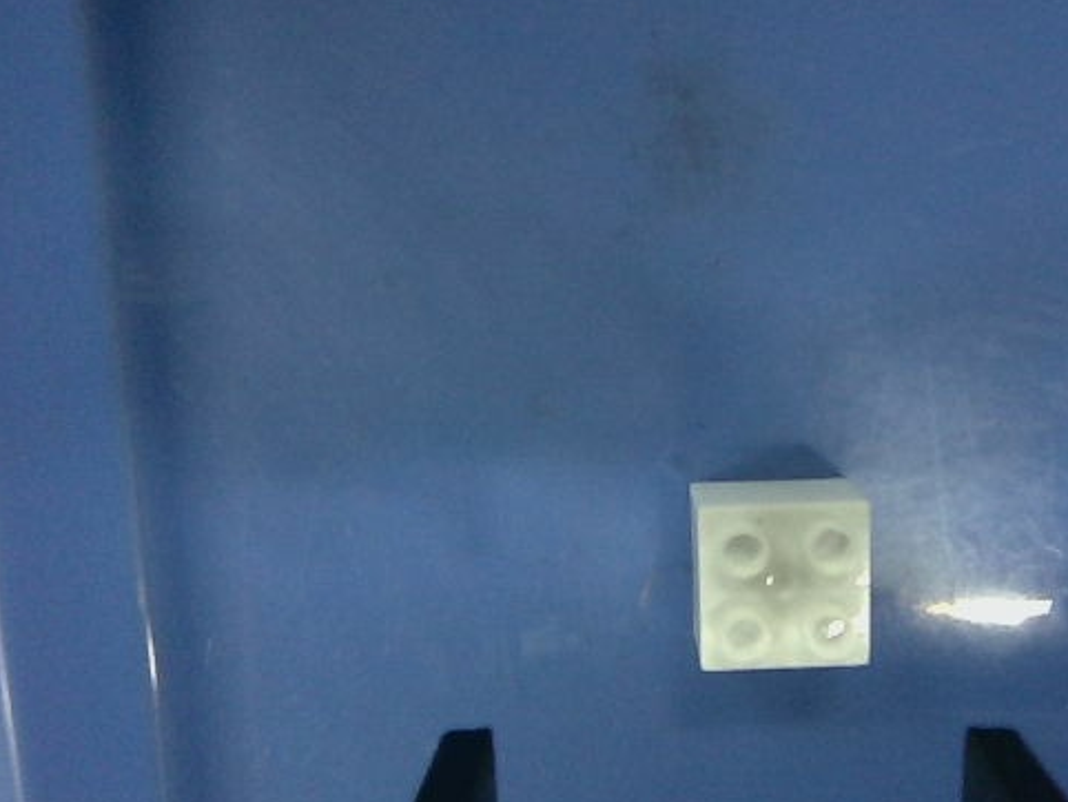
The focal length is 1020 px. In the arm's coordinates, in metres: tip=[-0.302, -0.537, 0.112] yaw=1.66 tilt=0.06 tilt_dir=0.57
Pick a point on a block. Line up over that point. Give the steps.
Block: at (781, 546)
Going straight down, the gripper lands at: (719, 678)
Gap right in the picture: about 0.012 m
Gap up in the picture: about 0.024 m
Picture right, in the arm's axes = (cos(yaw), sin(yaw)) = (cos(1.66), sin(1.66)) = (-0.089, 0.996)
Picture up, in the arm's axes = (-sin(yaw), cos(yaw)) = (-0.996, -0.089)
Move = gap right * picture right + gap up * picture up = 0.012 * (-0.089, 0.996) + 0.024 * (-0.996, -0.089) = (-0.025, 0.010) m
New position = tip + move = (-0.302, -0.537) + (-0.025, 0.010) = (-0.327, -0.527) m
Distance to move = sqrt((-0.025)^2 + 0.010^2) = 0.027 m
Lined up before the move (within 0.02 m)? 0.027 >= 0.02, so no
